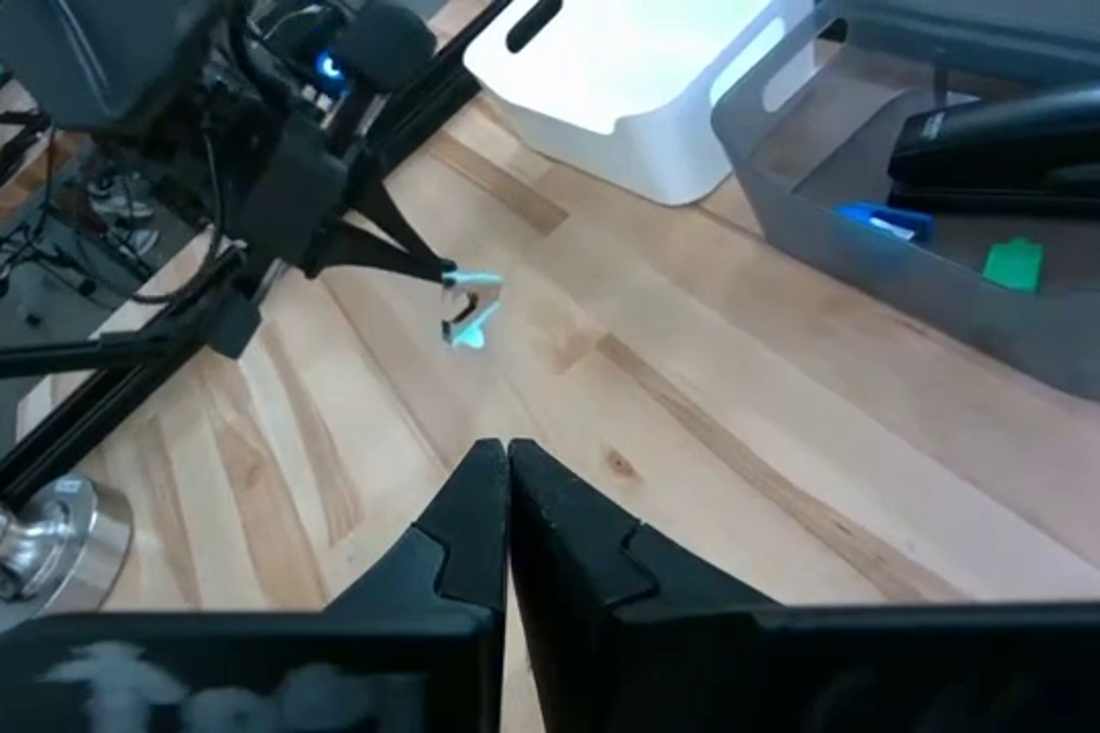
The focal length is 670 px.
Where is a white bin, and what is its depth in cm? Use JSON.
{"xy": [614, 82], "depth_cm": 48.3}
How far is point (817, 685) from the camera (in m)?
0.034
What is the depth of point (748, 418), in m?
0.312
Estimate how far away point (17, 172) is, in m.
1.368
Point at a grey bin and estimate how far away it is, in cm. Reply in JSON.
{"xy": [936, 51], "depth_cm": 34.2}
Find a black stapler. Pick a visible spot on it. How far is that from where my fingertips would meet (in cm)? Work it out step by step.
Where the fingertips would meet: at (520, 478), depth ≈ 10.9 cm
Black stapler: at (995, 155), depth ≈ 27.8 cm
Forward = object depth − fingertip depth = 27.8 − 10.9 = 16.9 cm
Right of the fingertips ≈ 21.8 cm
Down from the fingertips ≈ -10.7 cm
Total distance = √(forward² + right² + down²) = √(16.9² + 21.8² + (-10.7)²) = 29.6 cm
